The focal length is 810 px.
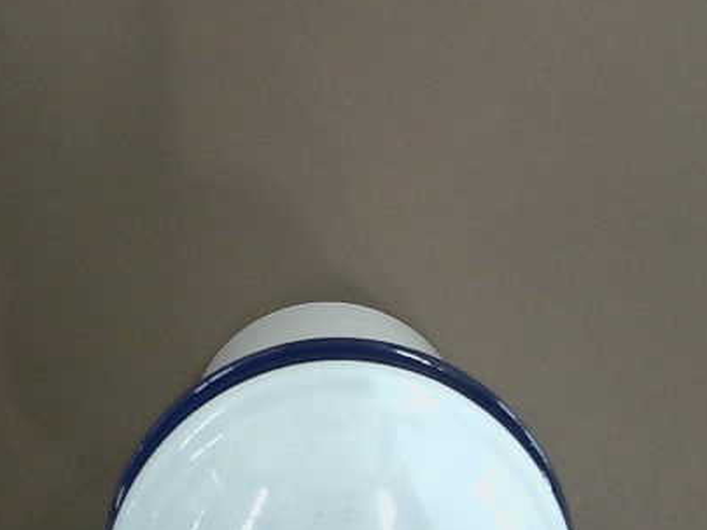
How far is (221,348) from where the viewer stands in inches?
11.35

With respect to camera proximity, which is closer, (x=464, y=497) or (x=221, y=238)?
(x=464, y=497)

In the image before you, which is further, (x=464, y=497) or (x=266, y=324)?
(x=266, y=324)

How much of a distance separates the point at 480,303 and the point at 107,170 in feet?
0.47

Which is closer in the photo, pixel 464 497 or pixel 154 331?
pixel 464 497

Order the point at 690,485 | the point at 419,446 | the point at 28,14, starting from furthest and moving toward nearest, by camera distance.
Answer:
the point at 690,485 → the point at 28,14 → the point at 419,446

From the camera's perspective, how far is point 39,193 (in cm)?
28.2

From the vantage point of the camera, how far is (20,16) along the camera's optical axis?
27.7cm

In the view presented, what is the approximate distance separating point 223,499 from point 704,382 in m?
0.20

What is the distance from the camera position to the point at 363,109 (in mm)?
289

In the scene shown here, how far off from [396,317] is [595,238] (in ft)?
0.25

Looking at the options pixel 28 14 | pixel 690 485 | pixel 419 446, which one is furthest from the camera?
pixel 690 485

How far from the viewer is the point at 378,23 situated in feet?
0.94

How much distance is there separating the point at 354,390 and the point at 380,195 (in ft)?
0.43

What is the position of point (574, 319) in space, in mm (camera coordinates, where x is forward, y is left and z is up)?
(301, -80, -19)

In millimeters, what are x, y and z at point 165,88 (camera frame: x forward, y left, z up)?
(283, 67, 63)

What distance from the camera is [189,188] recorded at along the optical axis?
28.6 cm

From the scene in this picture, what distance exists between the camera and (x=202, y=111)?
28.4 cm

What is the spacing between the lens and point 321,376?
17.3 cm

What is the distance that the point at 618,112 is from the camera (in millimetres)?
296

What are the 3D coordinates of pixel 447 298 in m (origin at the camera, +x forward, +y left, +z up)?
(0.296, -0.033, -0.012)

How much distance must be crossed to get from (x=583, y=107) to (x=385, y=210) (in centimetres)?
8.0

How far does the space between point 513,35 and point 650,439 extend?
0.15m
